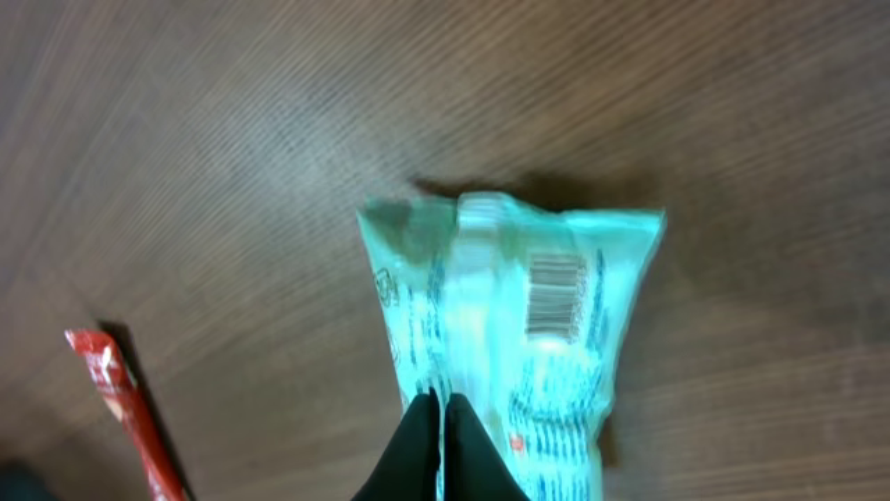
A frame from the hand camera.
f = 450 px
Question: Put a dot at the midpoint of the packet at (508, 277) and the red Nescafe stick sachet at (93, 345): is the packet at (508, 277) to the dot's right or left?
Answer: Right.

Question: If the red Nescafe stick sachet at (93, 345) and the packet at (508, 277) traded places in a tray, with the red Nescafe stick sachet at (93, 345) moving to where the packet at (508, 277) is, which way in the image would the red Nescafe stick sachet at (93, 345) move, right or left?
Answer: Right.

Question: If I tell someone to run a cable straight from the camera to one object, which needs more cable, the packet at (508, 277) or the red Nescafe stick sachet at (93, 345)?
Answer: The red Nescafe stick sachet.

